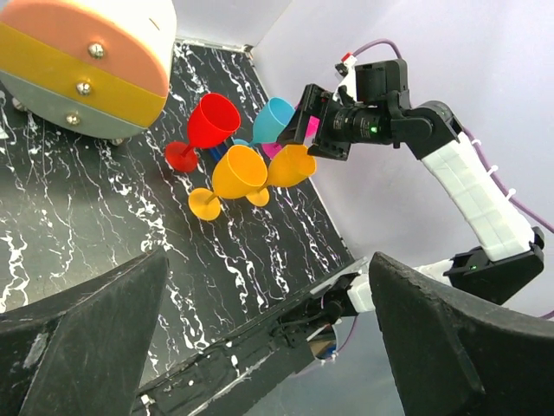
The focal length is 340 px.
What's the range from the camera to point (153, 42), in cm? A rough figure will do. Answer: Somewhere near 47 cm.
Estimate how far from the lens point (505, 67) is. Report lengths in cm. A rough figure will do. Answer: About 65 cm.
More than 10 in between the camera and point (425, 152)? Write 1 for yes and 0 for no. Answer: 1
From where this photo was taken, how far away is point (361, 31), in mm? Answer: Maybe 843 mm.
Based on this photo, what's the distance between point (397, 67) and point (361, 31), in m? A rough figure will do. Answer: Roughly 0.46 m.
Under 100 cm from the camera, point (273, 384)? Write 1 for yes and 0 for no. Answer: 1
